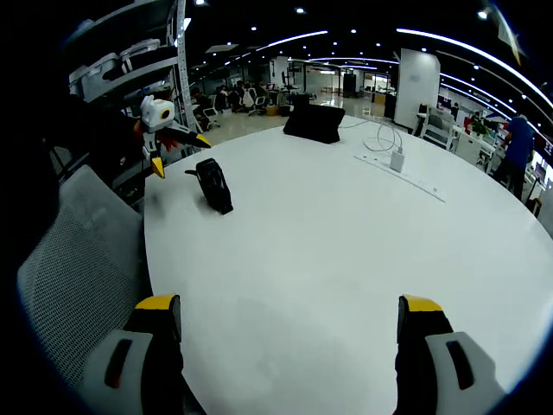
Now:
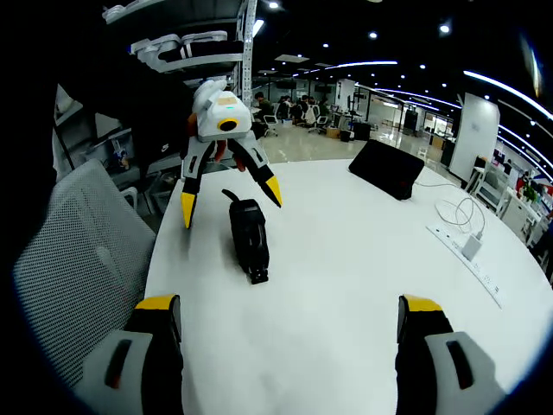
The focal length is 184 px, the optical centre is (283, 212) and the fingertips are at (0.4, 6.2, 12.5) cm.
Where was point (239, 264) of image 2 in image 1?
[210, 205]
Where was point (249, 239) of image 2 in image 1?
[213, 179]
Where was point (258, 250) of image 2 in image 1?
[221, 189]
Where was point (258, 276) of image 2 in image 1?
[225, 208]
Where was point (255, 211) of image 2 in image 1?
[212, 163]
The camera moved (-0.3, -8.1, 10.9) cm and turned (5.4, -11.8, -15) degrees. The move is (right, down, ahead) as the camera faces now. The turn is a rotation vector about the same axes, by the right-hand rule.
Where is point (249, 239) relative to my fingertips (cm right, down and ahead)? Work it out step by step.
Match in image 1: (213, 179)
Lens distortion: too large to triangulate
Estimated depth: about 22.4 cm
Right of the camera = (x - centre x) * depth / focal length = (249 - 283) * 22.4 / 184 = -4.1 cm
Down from the camera = (y - centre y) * depth / focal length = (239 - 212) * 22.4 / 184 = 3.3 cm
Offset = (right, down, depth) - fingertips = (-4.1, 3.3, 22.4) - (0.4, 6.2, 12.5) = (-4.5, -2.9, 9.9) cm
Between the fingers? no
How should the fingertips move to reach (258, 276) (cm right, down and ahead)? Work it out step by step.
Match in image 1: (225, 208)
Lens distortion: too large to triangulate
Estimated depth: about 23.4 cm
Right of the camera: about -3.3 cm
Down from the camera: about 8.5 cm
Offset = (right, down, depth) - fingertips = (-3.3, 8.5, 23.4) - (0.4, 6.2, 12.5) = (-3.7, 2.3, 10.9) cm
Between the fingers? no
